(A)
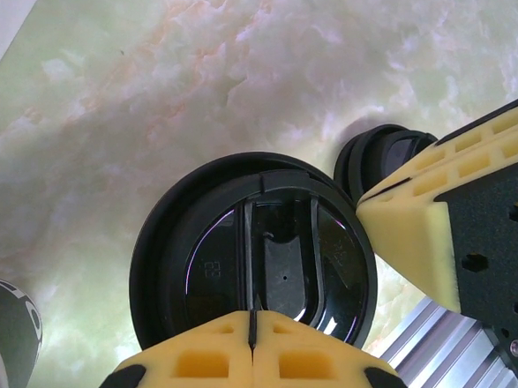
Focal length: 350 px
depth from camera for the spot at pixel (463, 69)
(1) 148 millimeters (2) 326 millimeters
2

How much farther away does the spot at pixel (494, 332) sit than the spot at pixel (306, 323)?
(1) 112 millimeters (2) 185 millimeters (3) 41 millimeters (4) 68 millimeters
2

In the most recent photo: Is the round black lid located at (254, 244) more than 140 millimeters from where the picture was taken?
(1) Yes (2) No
2

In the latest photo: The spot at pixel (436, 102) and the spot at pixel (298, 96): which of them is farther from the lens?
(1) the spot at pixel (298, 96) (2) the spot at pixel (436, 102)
2

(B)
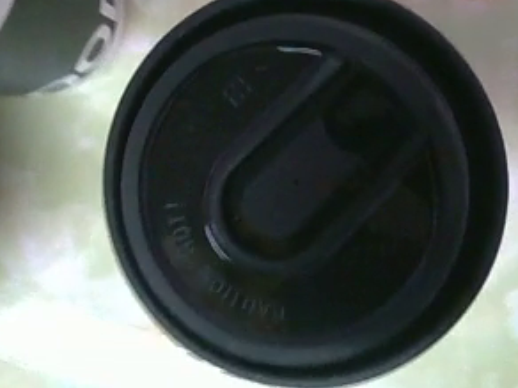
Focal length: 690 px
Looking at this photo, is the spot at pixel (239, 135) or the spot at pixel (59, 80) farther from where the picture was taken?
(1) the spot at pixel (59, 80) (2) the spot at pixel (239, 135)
1

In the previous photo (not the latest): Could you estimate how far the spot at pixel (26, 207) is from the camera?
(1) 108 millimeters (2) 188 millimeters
2

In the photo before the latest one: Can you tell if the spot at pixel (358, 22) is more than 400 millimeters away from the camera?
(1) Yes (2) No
2

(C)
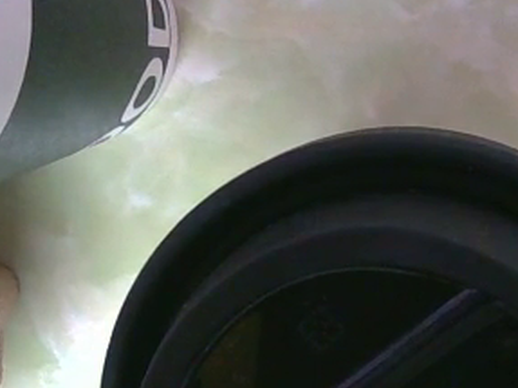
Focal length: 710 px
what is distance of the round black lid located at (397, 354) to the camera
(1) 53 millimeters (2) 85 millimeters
2

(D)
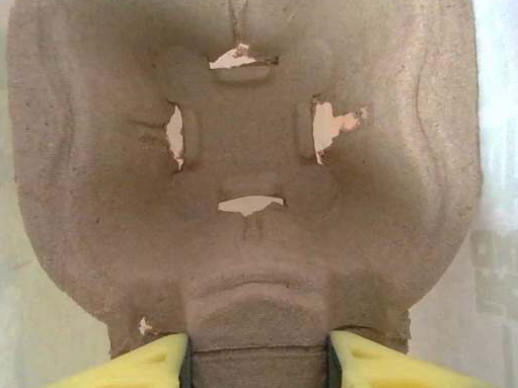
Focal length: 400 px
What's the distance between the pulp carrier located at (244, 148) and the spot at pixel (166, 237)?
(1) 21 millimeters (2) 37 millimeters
2

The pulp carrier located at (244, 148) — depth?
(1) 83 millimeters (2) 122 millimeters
2

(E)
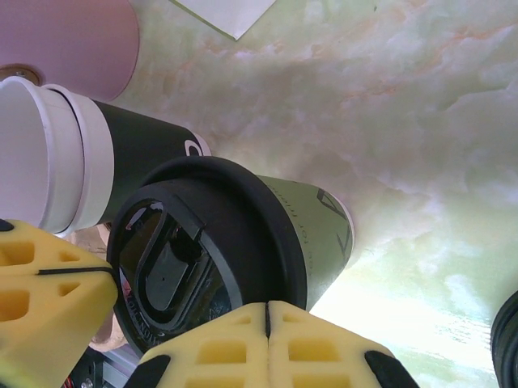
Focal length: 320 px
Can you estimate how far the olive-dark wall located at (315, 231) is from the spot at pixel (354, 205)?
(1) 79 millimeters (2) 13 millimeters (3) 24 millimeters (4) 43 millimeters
1

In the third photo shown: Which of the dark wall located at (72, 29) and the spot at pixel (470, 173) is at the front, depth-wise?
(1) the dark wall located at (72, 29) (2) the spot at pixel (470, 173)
2

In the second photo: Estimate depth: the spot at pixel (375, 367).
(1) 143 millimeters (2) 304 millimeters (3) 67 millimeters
1

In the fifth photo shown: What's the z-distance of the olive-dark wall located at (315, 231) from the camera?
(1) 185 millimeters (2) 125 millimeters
2

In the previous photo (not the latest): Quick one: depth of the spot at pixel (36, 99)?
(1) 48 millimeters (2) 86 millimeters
2

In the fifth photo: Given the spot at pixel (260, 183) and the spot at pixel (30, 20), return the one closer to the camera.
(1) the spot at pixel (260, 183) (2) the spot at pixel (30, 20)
1

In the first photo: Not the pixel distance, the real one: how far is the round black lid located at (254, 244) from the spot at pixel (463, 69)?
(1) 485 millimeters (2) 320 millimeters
2

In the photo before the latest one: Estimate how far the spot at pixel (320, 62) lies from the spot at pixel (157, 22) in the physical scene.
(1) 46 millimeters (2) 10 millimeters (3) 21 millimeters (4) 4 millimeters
1

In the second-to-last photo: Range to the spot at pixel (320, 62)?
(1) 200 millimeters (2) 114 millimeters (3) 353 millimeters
2

